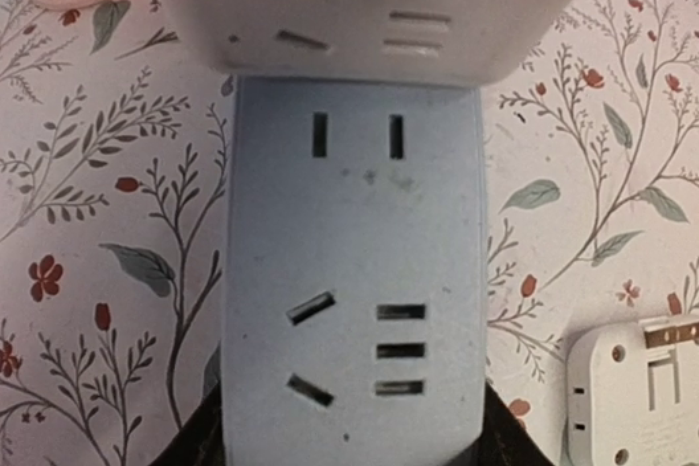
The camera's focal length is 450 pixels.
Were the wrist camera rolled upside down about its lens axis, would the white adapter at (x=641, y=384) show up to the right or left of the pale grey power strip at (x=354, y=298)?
left
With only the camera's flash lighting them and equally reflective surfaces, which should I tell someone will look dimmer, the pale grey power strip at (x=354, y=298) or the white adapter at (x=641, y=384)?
the white adapter
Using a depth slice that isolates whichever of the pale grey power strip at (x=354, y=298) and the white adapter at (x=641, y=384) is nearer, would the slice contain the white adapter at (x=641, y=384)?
no
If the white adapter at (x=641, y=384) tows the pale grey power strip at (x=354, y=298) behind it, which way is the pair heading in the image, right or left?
right
